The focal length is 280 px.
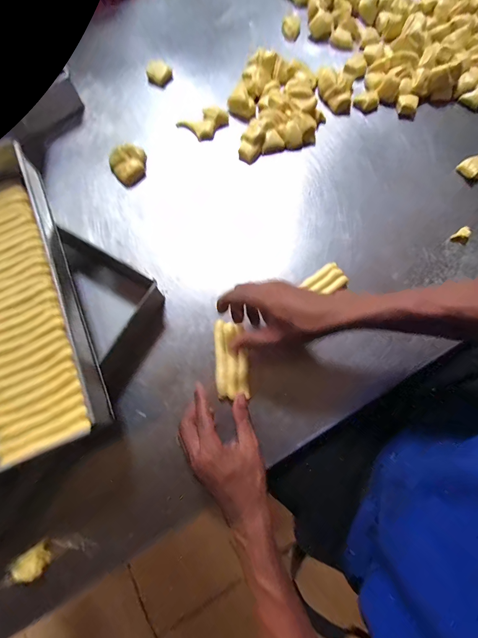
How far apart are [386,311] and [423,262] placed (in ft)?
0.768

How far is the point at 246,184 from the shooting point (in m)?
0.522

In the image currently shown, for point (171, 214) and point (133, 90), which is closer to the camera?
point (171, 214)

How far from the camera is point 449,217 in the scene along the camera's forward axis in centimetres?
48.2

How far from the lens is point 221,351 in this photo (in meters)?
0.408

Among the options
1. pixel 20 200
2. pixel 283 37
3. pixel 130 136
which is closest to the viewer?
pixel 20 200

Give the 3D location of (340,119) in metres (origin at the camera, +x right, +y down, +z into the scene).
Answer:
(0.201, -0.394, 0.558)

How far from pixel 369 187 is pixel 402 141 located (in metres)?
0.122

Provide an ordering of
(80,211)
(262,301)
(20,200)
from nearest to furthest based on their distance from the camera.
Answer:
(262,301) → (20,200) → (80,211)

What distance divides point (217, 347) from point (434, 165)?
0.520 m

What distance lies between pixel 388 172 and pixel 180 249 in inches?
15.96

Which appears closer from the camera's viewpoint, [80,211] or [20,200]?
[20,200]

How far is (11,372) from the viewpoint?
1.149 ft

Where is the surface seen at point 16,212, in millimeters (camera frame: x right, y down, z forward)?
(-323, -154, 424)

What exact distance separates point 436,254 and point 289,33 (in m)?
0.576

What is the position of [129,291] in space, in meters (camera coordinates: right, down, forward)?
(-0.176, -0.045, 0.463)

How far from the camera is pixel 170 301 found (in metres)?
0.453

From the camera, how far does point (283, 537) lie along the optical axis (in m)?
0.396

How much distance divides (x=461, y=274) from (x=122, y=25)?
0.886 m

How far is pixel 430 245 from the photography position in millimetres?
469

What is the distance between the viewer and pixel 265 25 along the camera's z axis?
655 mm

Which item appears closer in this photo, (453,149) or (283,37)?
(453,149)

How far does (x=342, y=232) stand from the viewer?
0.478m
